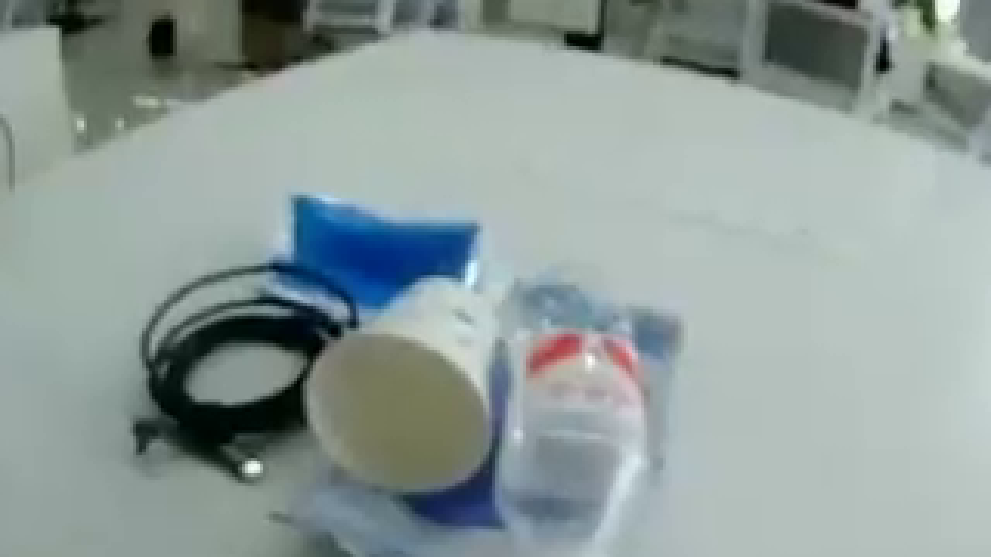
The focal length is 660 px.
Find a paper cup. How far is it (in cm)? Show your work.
Location: (401, 394)
Edges: (308, 380), (488, 390)
Apparent size = √((488 − 308)² + (390 − 380)²) = 180 px
True size ≈ 6.8 cm
Depth = focal length × true size ÷ apparent size = 660 × 6.8 ÷ 180 = 24.9 cm
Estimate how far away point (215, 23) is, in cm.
413.9
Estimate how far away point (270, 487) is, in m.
0.267
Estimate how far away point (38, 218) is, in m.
0.476
